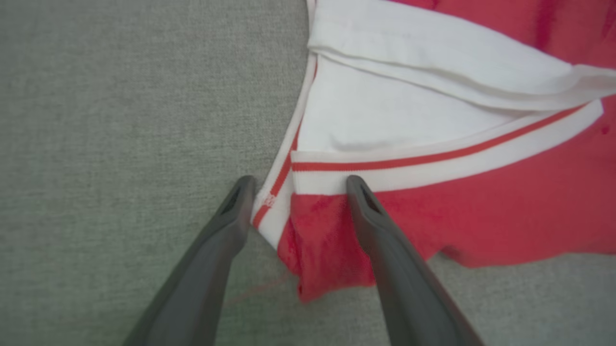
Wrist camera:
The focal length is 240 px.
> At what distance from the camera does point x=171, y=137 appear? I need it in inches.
~4.1 inches
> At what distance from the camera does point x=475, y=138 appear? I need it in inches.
~4.6 inches
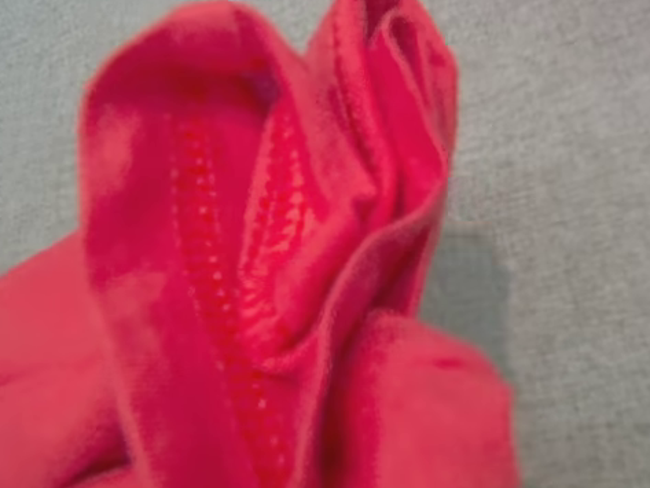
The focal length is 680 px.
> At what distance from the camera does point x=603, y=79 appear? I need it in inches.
~6.6 inches
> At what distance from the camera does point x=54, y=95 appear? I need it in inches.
~9.7 inches
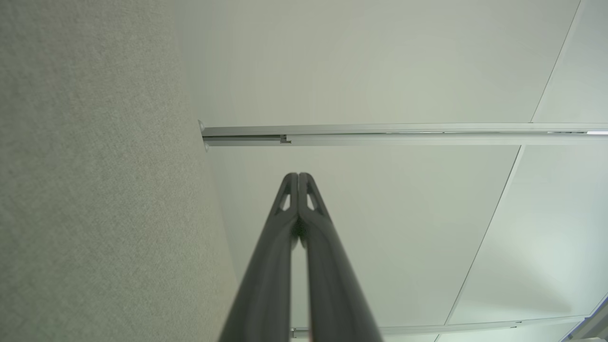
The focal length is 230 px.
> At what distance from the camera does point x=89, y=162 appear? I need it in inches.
~6.8 inches
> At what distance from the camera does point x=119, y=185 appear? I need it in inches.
~8.0 inches
